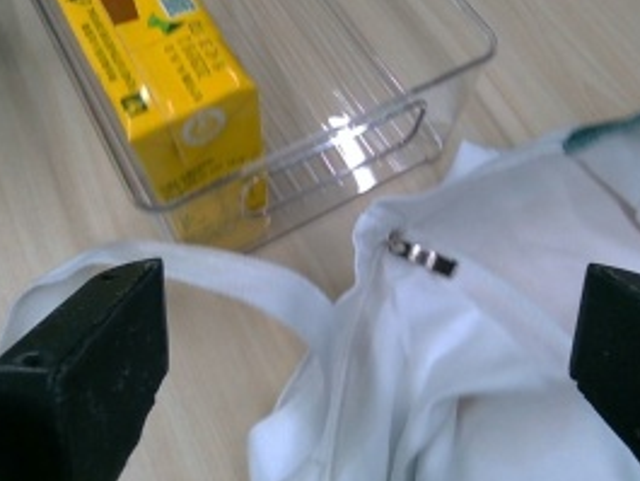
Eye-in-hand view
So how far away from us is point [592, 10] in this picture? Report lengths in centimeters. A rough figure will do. about 32 centimeters
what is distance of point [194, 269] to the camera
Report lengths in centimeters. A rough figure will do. about 18 centimeters
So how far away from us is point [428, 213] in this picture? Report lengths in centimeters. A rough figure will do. about 23 centimeters
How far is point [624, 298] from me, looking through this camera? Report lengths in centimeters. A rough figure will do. about 8 centimeters
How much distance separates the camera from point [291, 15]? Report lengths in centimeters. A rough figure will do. about 31 centimeters
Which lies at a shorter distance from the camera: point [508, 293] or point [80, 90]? point [508, 293]
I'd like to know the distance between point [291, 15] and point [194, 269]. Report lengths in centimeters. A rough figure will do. about 20 centimeters
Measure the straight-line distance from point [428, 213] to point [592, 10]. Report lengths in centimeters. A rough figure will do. about 20 centimeters
